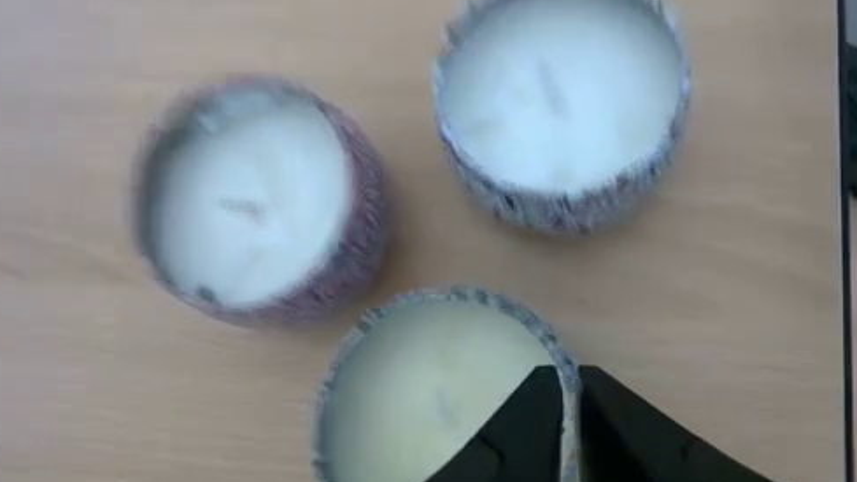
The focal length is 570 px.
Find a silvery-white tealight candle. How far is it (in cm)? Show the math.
Position in the image: (563, 65)
Opposite edges: (435, 102), (687, 102)
Apparent size = 687 - 435 = 252 px
True size ~ 5.8 cm
Depth = focal length * true size / apparent size = 570 * 5.8 / 252 = 13.1 cm
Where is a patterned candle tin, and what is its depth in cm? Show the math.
Position in the image: (219, 104)
Opposite edges: (134, 200), (384, 200)
Apparent size = 384 - 134 = 250 px
True size ~ 6.2 cm
Depth = focal length * true size / apparent size = 570 * 6.2 / 250 = 14.1 cm
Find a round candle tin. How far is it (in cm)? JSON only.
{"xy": [439, 295], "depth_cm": 12.5}
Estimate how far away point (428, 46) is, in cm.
17.4
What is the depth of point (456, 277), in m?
0.162
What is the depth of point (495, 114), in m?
0.132
